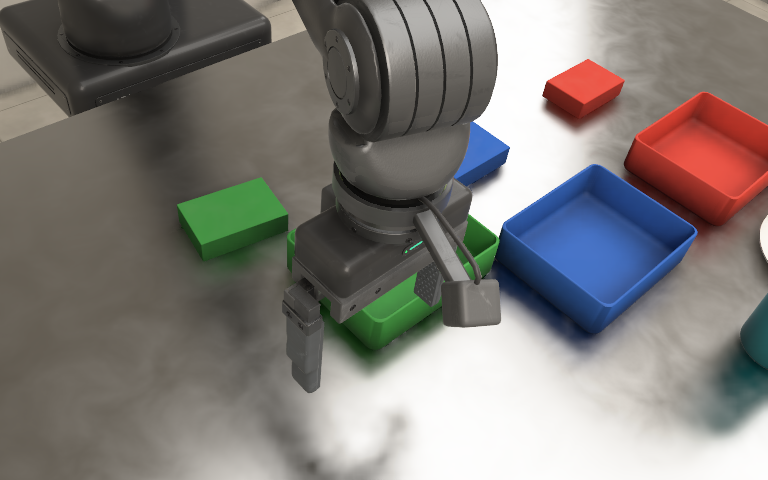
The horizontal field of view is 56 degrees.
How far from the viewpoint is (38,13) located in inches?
42.91

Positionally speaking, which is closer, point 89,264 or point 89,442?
point 89,442

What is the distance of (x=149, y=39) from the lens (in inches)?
40.49

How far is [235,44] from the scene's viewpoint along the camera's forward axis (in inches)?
44.25

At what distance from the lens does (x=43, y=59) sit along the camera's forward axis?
102.5 centimetres

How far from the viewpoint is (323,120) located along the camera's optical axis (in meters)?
0.85

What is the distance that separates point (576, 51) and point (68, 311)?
741 mm

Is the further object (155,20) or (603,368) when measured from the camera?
(155,20)

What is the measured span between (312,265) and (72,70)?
742mm

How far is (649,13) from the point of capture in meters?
1.11

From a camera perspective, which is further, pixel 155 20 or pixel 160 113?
pixel 155 20

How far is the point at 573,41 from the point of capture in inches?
40.58

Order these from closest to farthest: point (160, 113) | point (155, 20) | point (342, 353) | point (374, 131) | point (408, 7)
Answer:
point (408, 7)
point (374, 131)
point (342, 353)
point (160, 113)
point (155, 20)

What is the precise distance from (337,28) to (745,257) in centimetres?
59.2

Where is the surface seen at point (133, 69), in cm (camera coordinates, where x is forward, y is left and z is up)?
(102.8, 35.6, 24.2)

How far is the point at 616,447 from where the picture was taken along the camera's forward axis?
1.941 feet

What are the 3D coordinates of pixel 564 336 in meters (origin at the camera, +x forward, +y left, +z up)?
(0.665, -0.166, -0.089)

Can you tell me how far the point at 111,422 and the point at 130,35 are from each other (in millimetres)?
631

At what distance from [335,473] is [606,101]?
0.61m

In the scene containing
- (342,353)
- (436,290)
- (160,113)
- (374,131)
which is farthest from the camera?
(160,113)

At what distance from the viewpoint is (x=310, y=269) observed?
1.395 ft

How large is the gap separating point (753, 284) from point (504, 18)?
52.9 centimetres

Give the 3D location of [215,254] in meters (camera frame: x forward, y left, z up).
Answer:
(0.686, 0.160, -0.014)
